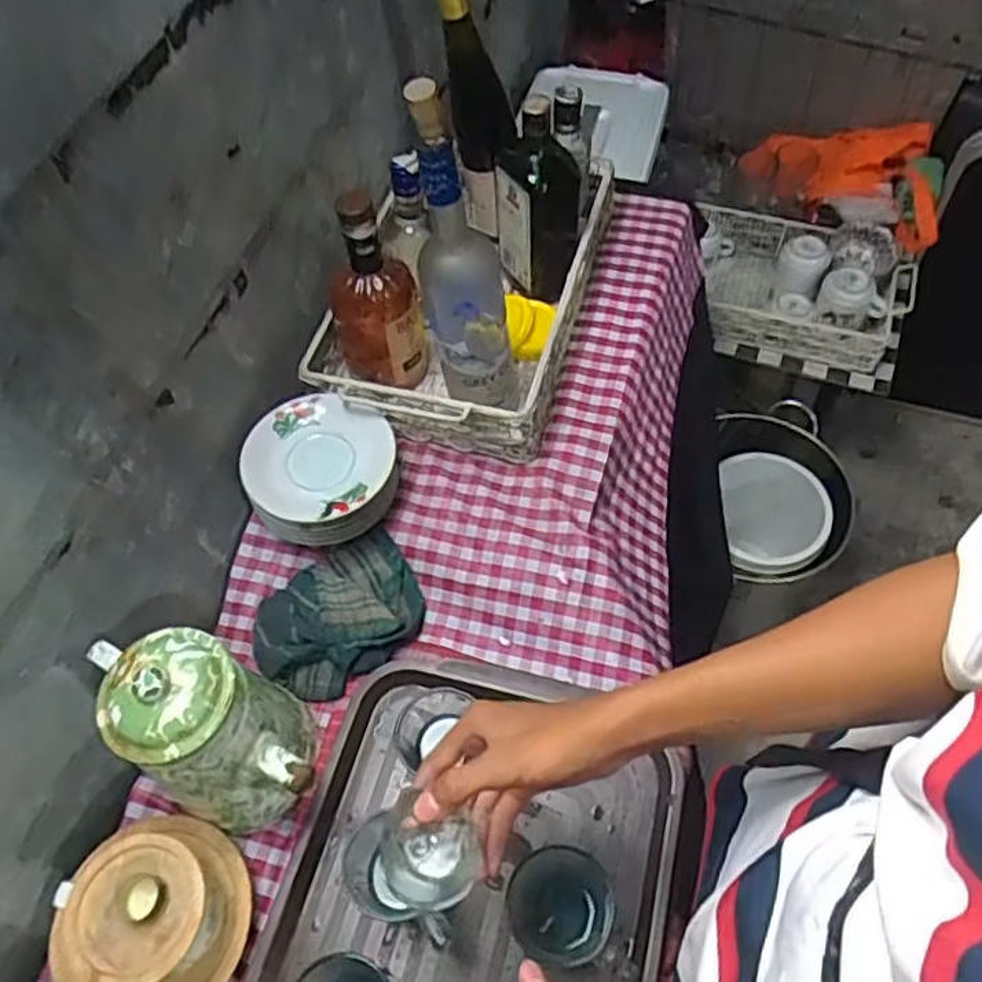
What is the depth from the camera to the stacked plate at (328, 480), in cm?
78.8
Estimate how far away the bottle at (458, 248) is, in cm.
70.4
